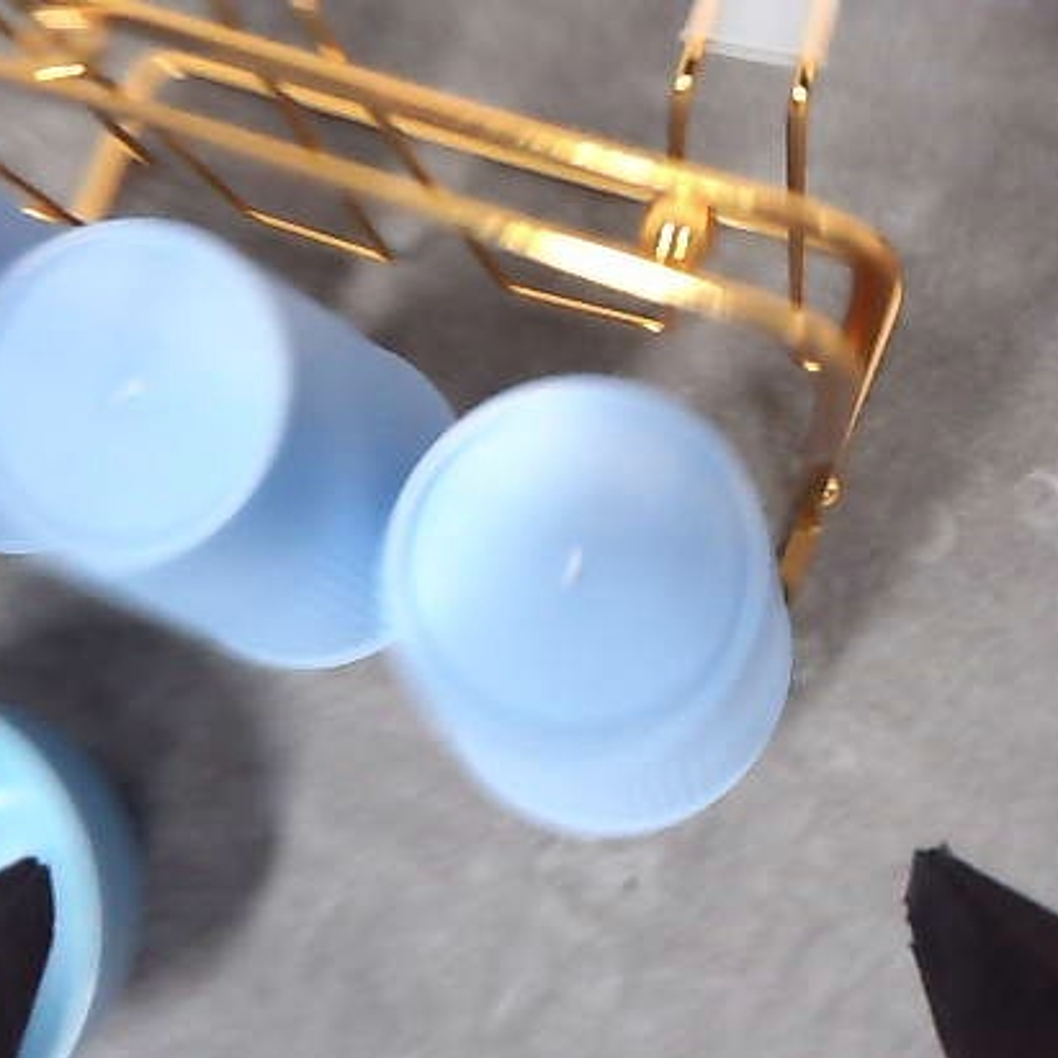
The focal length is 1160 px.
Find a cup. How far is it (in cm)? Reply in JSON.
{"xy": [588, 603], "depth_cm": 16.6}
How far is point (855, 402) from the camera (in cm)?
29.2
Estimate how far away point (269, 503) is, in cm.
19.0
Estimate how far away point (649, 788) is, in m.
0.172
